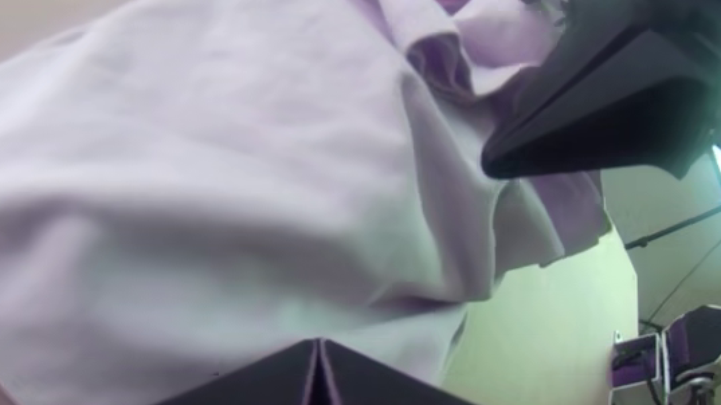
Input: What's the distance from my viewpoint to point (424, 217)? Round it. Reply in plain English.
Output: Depth: 15 centimeters.
Input: Point (8, 322) is how far from the camera? Round it. Reply in plain English.
Output: Around 7 centimeters.
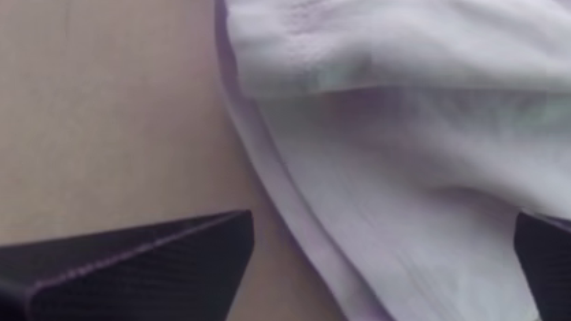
Input: What's the distance from my viewpoint to point (461, 68)? Round it. Reply in plain English.
Output: Depth: 11 centimeters.
Input: Point (430, 116) is how far from the camera? Round it. Reply in plain English.
Output: Around 13 centimeters.
